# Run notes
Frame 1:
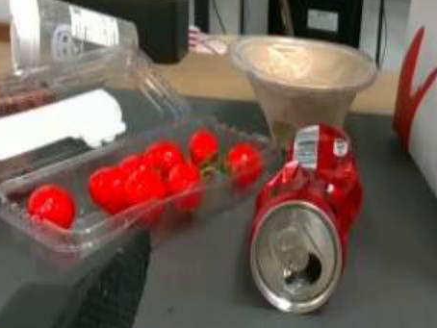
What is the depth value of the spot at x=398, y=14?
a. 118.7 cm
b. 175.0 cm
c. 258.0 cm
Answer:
c. 258.0 cm
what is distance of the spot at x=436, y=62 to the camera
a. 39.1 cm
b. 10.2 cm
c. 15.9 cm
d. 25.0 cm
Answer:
a. 39.1 cm
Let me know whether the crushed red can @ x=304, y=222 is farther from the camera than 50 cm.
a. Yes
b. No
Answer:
b. No
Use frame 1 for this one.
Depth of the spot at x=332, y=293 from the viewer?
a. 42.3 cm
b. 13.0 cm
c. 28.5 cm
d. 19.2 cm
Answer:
c. 28.5 cm
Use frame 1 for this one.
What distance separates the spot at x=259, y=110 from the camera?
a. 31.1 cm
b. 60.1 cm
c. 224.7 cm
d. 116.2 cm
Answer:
b. 60.1 cm
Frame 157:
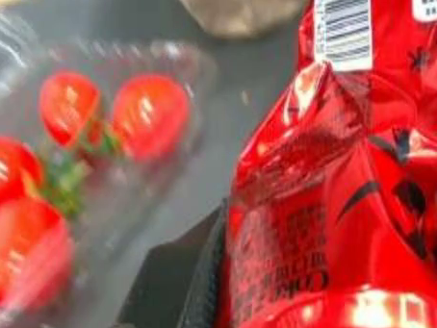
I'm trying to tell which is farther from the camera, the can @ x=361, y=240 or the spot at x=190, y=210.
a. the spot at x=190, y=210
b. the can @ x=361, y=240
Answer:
a. the spot at x=190, y=210
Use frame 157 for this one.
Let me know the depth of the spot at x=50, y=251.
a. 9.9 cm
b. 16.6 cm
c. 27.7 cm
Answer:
b. 16.6 cm
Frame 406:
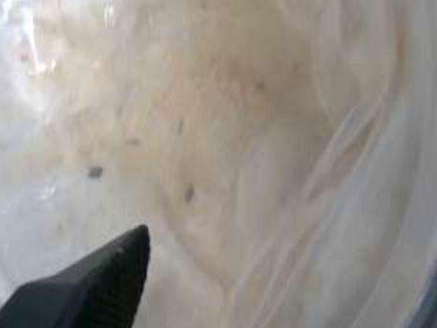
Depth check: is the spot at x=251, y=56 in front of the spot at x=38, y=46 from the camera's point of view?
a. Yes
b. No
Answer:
a. Yes
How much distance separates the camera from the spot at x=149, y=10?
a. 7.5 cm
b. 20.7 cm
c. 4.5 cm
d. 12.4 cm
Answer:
b. 20.7 cm
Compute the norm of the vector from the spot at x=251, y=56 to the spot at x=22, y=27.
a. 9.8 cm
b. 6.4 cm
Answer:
a. 9.8 cm
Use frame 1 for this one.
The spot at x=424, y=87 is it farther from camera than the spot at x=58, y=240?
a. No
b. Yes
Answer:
b. Yes
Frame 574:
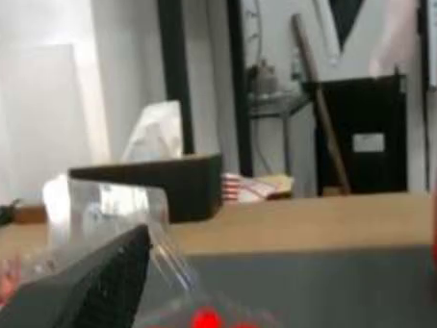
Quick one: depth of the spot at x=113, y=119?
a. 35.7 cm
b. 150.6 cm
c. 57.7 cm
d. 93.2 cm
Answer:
d. 93.2 cm
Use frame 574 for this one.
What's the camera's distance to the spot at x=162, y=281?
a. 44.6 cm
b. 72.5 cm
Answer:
a. 44.6 cm
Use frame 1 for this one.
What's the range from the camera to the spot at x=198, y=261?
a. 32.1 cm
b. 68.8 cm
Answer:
a. 32.1 cm
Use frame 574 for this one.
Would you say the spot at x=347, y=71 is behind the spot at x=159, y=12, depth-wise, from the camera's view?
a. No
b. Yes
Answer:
b. Yes
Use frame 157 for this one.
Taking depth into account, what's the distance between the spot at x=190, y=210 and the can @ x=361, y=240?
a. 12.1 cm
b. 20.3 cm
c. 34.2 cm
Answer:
a. 12.1 cm
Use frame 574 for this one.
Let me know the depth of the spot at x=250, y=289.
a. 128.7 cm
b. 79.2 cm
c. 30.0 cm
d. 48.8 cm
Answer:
d. 48.8 cm
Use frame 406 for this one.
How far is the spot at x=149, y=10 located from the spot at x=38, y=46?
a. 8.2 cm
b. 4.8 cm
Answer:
b. 4.8 cm
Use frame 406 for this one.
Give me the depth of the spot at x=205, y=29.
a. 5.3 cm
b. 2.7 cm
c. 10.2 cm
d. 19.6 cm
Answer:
d. 19.6 cm
